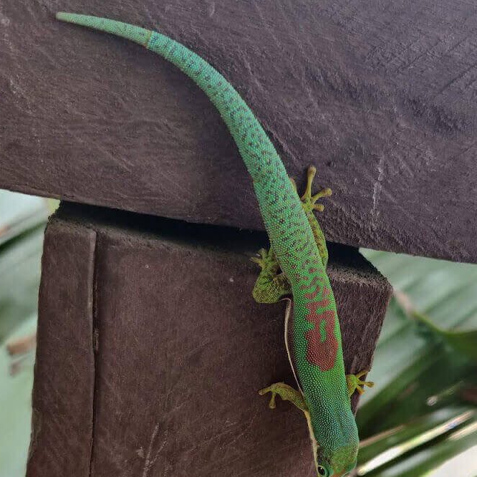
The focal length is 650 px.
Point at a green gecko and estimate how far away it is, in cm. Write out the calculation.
Position in the image: (279, 261)
Edge pixels: (170, 37), (353, 467)
Span in the image = sqrt((353 - 170)^2 + (467 - 37)^2) = 467 px
Real span: about 9.3 cm
Depth = focal length * real span / span in the image = 650 * 9.3 / 467 = 12.9 cm
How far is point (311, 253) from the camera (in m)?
0.132
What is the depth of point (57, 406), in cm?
12.4
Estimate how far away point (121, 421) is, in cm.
12.5
